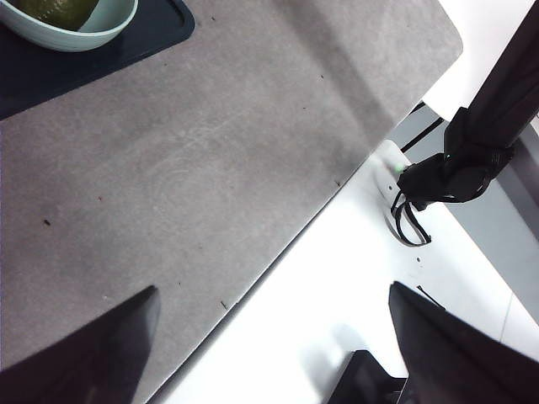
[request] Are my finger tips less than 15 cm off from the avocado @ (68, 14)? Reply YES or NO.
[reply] NO
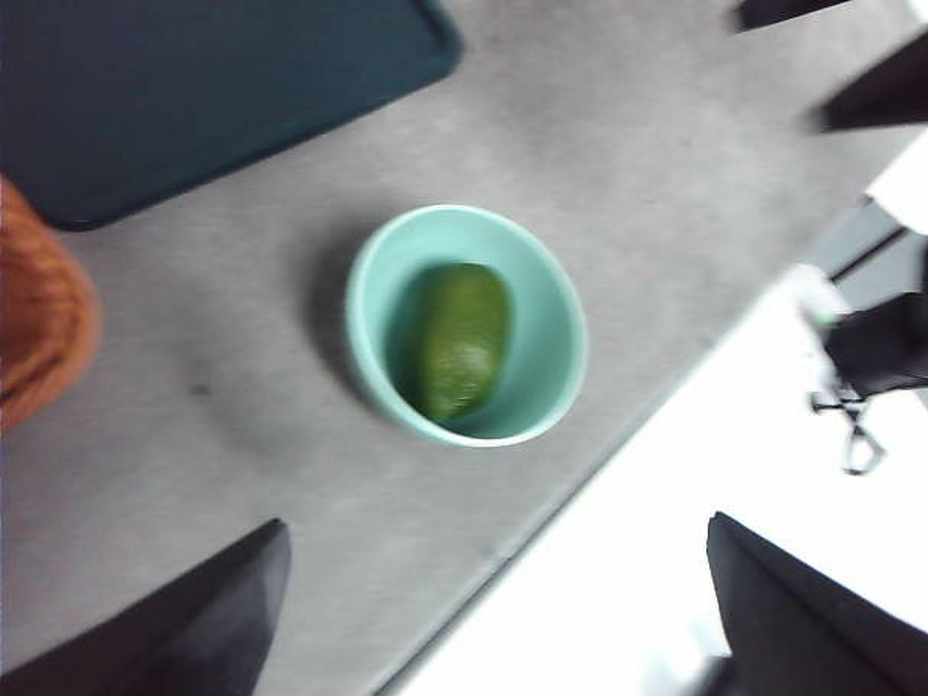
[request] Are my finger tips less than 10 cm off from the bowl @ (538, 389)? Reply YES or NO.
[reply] NO
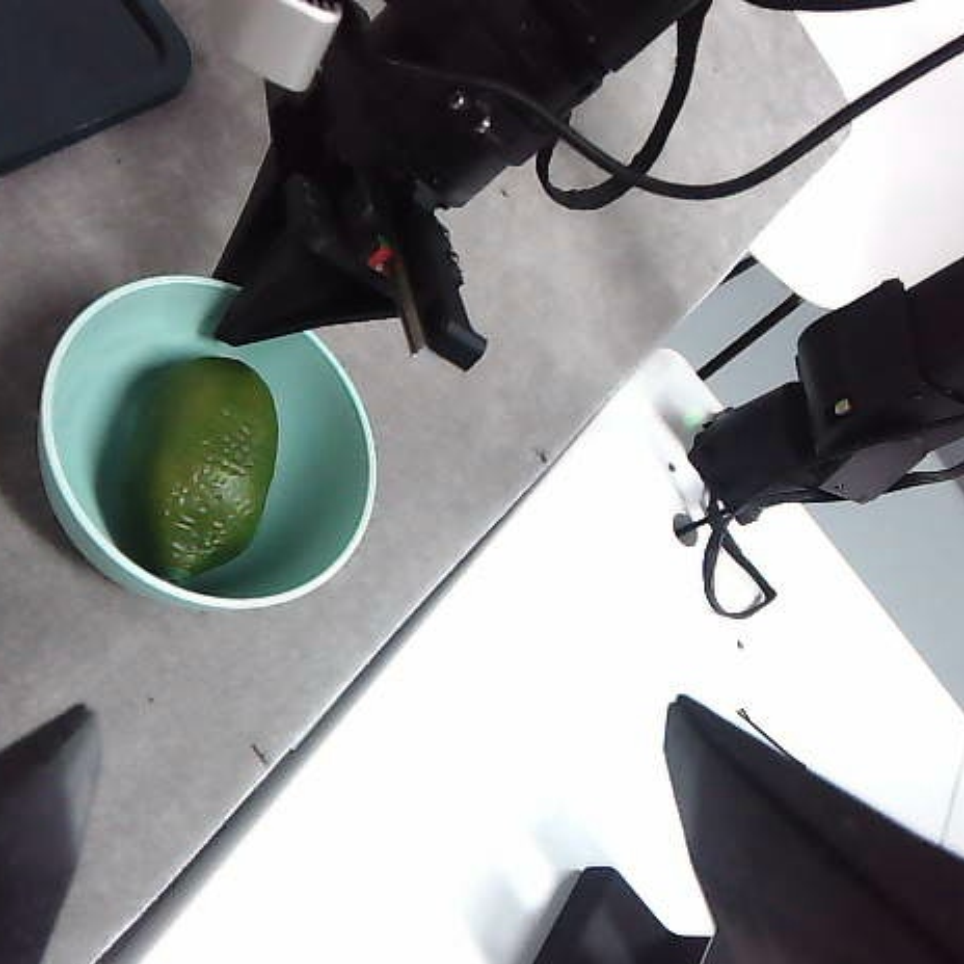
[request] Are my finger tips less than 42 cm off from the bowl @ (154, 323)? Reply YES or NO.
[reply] YES
